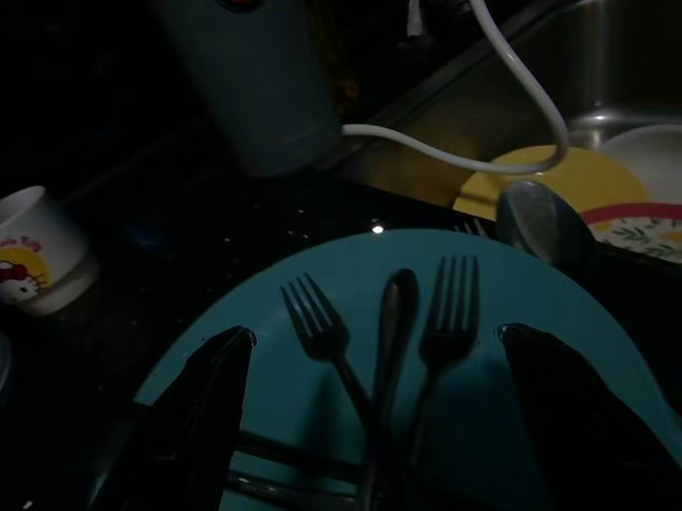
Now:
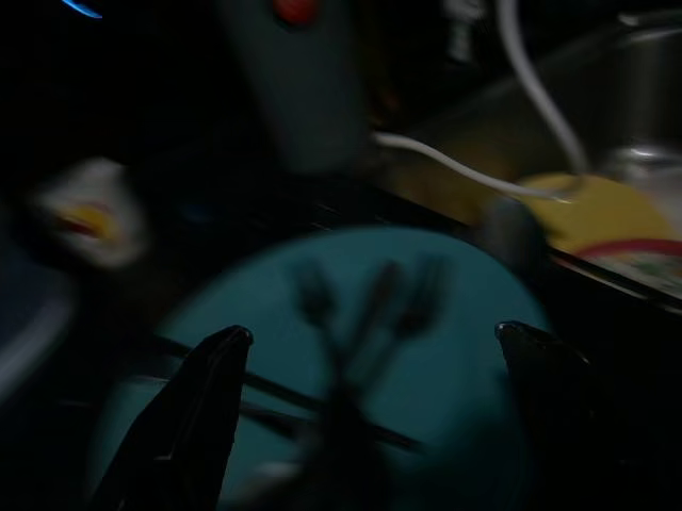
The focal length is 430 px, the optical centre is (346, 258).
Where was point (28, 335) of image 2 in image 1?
out of view
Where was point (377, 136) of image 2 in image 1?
[344, 128]
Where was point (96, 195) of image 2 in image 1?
[18, 229]
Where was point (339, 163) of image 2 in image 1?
[306, 159]
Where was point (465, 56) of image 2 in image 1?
[418, 30]
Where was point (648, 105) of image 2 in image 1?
[601, 69]
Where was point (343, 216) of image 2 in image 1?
[325, 220]
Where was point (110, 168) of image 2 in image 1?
[32, 194]
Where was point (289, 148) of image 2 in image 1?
[247, 148]
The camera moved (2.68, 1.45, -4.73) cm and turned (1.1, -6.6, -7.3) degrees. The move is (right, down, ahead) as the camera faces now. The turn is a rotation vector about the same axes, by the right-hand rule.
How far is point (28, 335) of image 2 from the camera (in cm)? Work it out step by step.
Same point in image 1: out of view, so can't triangulate
Estimated depth ≈ 33.5 cm
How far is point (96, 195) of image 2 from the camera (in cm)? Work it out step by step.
Same point in image 1: (18, 229)
Lens distortion: small
Without the rotation = (18, 229) rotated by (-1.1, 6.6, 7.3) degrees = (96, 204)
Disparity in y = 204 - 195 = 9 px, too small to triangulate
Estimated depth ≈ 38.7 cm
